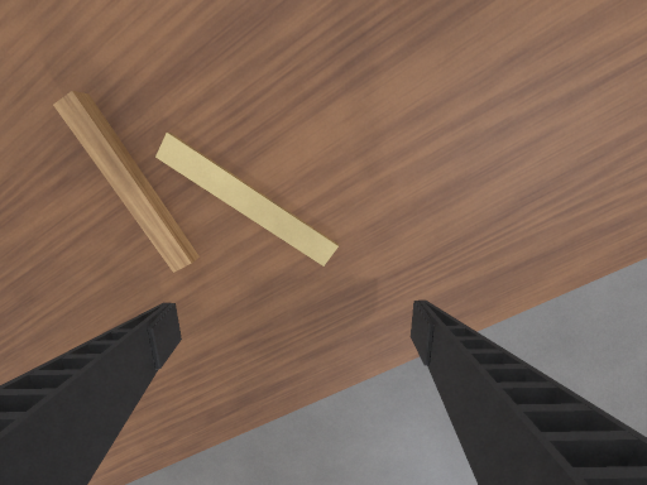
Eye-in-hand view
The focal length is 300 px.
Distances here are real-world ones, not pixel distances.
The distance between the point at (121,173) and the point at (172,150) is 2.5 cm.
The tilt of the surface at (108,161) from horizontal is 0 deg.
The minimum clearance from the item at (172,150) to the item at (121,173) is 1.2 cm.
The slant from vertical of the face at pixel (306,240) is 90 deg.
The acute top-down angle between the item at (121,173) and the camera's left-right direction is 62 deg.
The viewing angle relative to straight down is 19 deg.
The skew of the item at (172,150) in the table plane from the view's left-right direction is 34 deg.
